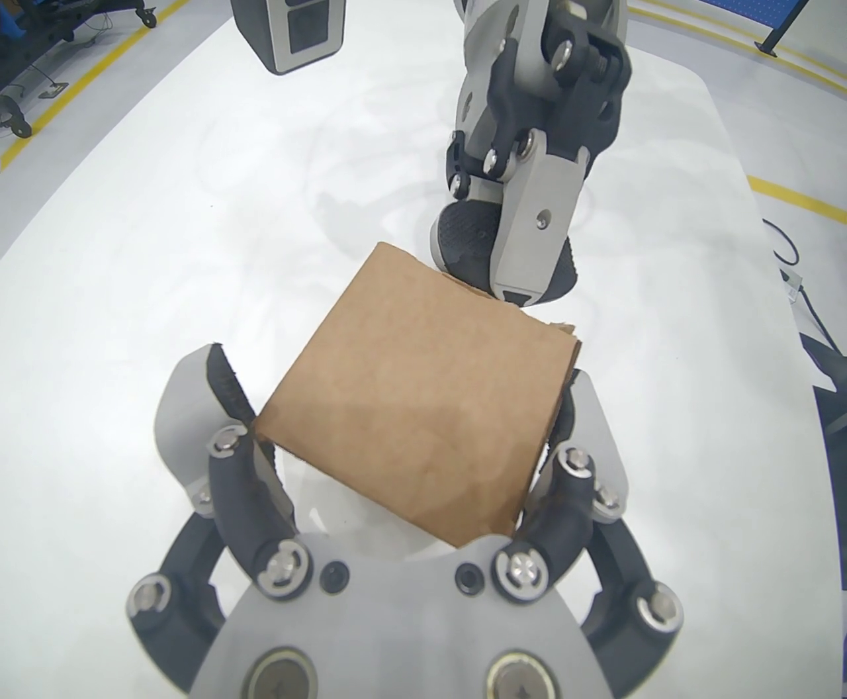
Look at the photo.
The estimated width of the carton is 8 centimeters.
